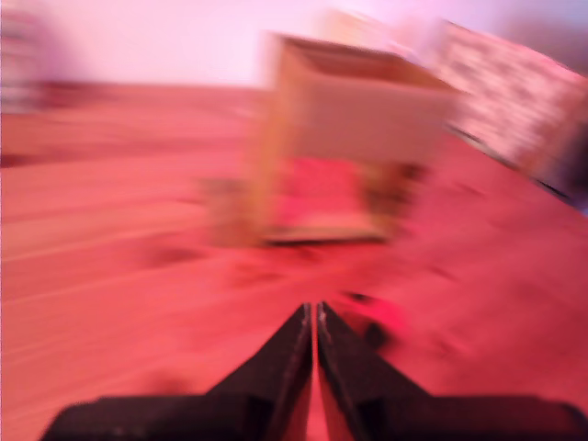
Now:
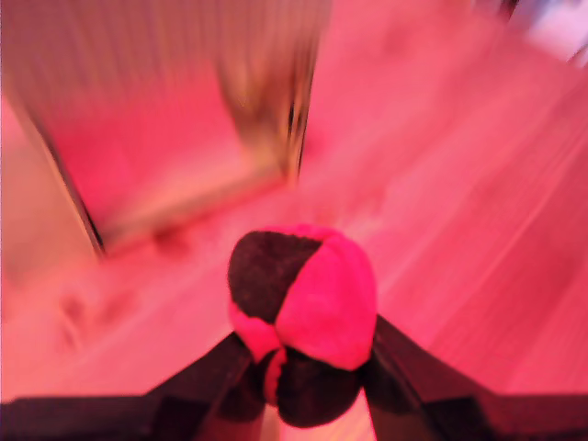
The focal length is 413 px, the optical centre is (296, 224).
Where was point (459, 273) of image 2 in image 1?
[521, 326]
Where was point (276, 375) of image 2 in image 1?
moved
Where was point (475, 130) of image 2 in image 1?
[547, 242]
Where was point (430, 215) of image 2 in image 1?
[502, 284]
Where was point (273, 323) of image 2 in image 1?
moved
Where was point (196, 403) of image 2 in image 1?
on the gripper
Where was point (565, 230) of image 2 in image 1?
out of view
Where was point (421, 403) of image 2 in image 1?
on the gripper
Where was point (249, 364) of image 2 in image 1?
on the gripper
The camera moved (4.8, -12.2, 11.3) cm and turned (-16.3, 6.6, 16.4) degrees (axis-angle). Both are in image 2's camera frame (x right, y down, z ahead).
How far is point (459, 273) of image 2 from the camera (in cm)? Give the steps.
Match in image 1: (521, 326)
Lens distortion: small
Corrected for the turn = (521, 326) rotated by (16.3, -6.6, -16.4) degrees = (464, 149)
Parallax in y = 149 - 273 = -124 px
Pixels from centre = 149 - 224 = -75 px
Depth = (focal length * move down - pixels from centre * move ahead) / parallax = (413 * (-12.2) - (-75) * 11.3) / (-124) = (-5038.6 - (-847.5)) / (-124) = -4191.1 / (-124) = 33.8 cm
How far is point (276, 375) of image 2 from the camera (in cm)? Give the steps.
Match in image 1: it moved, so can't triangulate
Estimated depth ~ 9.3 cm
